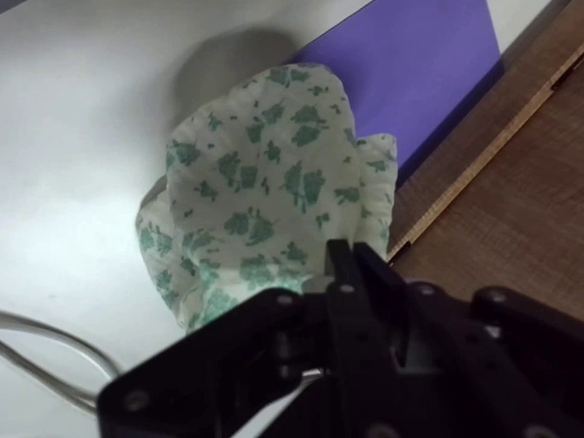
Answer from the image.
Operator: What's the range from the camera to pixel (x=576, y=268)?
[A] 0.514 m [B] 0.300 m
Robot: [B]
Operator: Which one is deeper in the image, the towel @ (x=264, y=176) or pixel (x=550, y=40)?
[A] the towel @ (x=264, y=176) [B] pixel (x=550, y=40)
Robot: [B]
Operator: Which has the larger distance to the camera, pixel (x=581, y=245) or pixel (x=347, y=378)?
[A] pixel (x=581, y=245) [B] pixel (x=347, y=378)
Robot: [A]
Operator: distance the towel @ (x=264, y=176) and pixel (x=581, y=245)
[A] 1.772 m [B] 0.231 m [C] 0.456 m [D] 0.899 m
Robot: [B]
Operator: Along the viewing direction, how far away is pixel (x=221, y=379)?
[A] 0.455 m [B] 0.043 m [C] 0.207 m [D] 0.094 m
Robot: [D]
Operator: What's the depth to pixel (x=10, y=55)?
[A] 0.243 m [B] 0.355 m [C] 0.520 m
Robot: [A]
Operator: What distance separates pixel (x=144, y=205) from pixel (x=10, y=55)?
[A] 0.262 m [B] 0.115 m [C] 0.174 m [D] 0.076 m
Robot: [B]
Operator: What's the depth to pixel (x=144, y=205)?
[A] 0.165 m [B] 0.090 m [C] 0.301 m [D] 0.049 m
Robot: [C]
